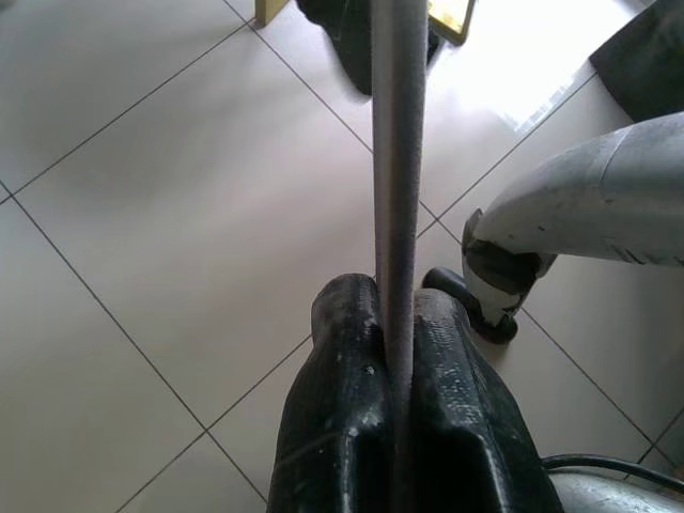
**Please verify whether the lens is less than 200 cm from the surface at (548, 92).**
Yes

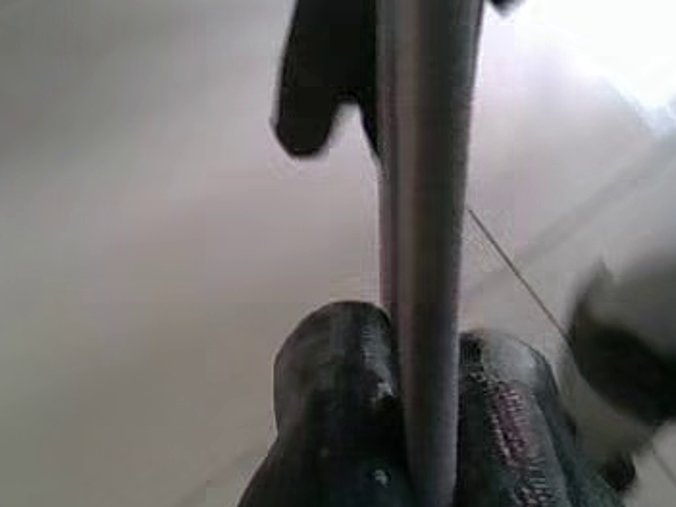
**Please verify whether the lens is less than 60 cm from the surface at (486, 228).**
No

